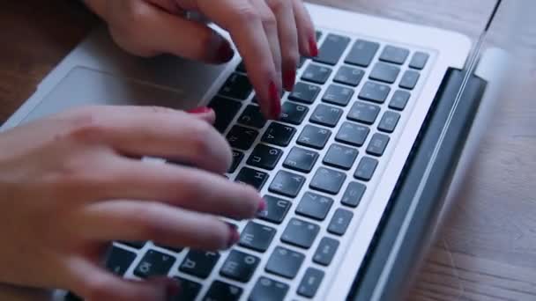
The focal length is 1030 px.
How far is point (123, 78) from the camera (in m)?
0.480
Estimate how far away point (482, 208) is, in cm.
45.3
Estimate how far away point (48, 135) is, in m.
0.397
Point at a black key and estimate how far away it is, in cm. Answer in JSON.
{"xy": [153, 265], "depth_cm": 39.5}
